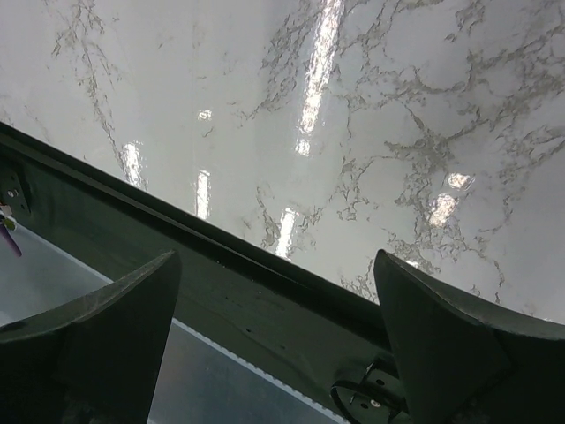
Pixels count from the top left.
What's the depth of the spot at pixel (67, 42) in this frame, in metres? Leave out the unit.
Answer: 0.257
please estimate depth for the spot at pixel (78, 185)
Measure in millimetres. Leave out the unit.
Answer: 350
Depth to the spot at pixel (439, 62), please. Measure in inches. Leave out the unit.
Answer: 6.1
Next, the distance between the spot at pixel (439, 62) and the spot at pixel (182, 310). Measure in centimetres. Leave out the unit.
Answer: 32.1
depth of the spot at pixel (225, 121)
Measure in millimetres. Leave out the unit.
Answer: 225
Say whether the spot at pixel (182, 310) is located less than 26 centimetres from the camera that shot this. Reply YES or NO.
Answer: NO
